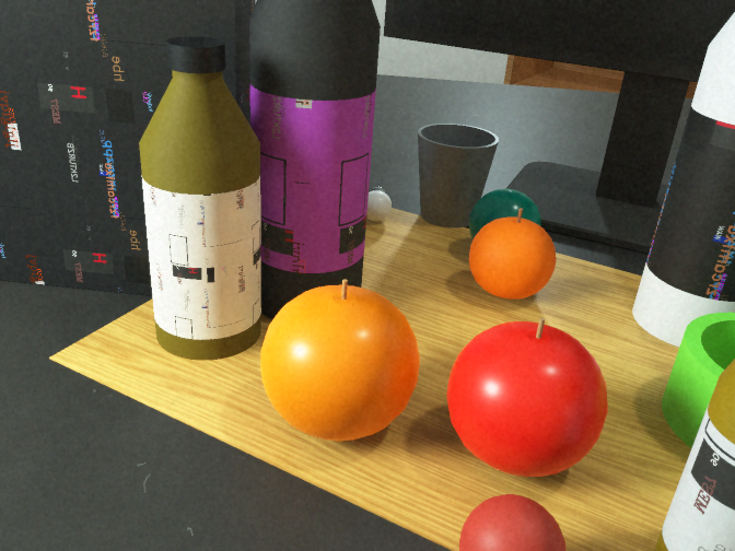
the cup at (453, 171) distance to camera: 0.588 meters
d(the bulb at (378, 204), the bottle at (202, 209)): 0.250 meters
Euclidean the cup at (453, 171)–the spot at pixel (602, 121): 0.480 meters
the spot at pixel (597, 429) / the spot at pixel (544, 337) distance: 0.049 meters
